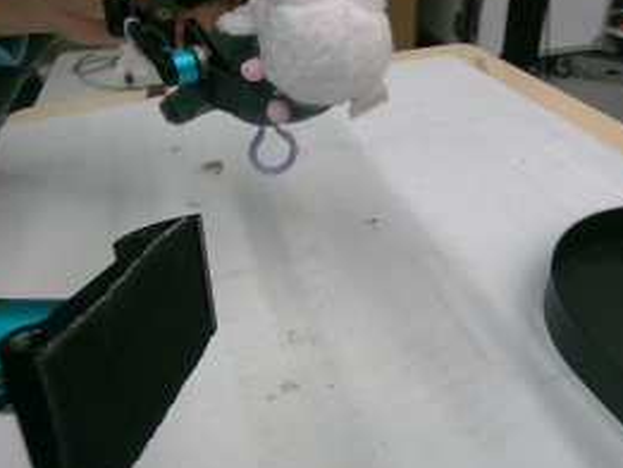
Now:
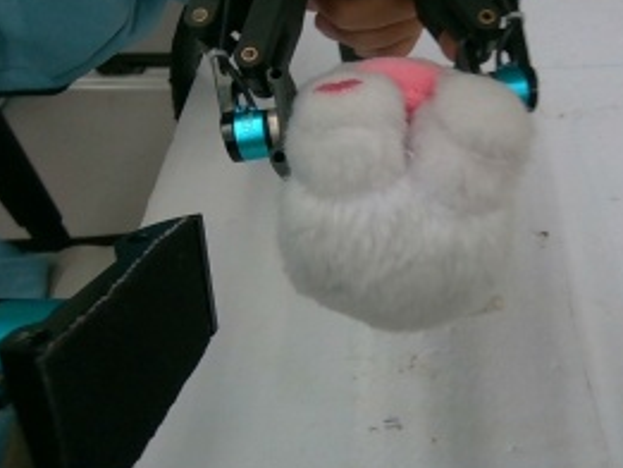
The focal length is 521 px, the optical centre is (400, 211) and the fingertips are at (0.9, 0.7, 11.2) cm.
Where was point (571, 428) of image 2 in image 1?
[443, 337]
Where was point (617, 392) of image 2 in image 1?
[468, 303]
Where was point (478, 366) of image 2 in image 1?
[352, 321]
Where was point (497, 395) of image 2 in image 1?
[375, 335]
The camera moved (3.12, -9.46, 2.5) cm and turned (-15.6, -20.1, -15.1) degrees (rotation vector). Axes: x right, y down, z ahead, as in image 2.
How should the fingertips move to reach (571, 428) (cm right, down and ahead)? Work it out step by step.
Match in image 1: (443, 337)
Lens distortion: small
Corrected for the turn = (443, 337) rotated by (15.6, 20.1, 15.1) degrees = (616, 230)
Parallax in y = 230 - 428 = -198 px
Pixels from centre = 230 - 211 = 19 px
Depth = (focal length · move down - pixels from centre · move ahead) / parallax = (521 · (-9.46) - 19 · 2.5) / (-198) = (-4928.66 - 47.5) / (-198) = -4976.16 / (-198) = 25.1 cm
Right of the camera = (x - centre x) · depth / focal length = (571 - 400) · 25.1 / 521 = 8.2 cm
Down from the camera = (y - centre y) · depth / focal length = (428 - 211) · 25.1 / 521 = 10.5 cm
Offset = (right, down, depth) - fingertips = (8.2, 10.5, 25.1) - (0.9, 0.7, 11.2) = (7.3, 9.8, 13.9) cm
Would the fingertips close on that exact spot? no
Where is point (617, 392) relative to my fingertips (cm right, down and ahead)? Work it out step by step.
Match in image 1: (468, 303)
Lens distortion: small
Corrected for the turn = (468, 303) rotated by (15.6, 20.1, 15.1) degrees = (657, 204)
Parallax in y = 204 - 392 = -188 px
Pixels from centre = 204 - 211 = -7 px
Depth = (focal length · move down - pixels from centre · move ahead) / parallax = (521 · (-9.46) - (-7) · 2.5) / (-188) = (-4928.66 - (-17.5)) / (-188) = -4911.16 / (-188) = 26.1 cm
Right of the camera = (x - centre x) · depth / focal length = (617 - 400) · 26.1 / 521 = 10.9 cm
Down from the camera = (y - centre y) · depth / focal length = (392 - 211) · 26.1 / 521 = 9.1 cm
Offset = (right, down, depth) - fingertips = (10.9, 9.1, 26.1) - (0.9, 0.7, 11.2) = (10.0, 8.4, 14.9) cm
Would the fingertips close on that exact spot? no
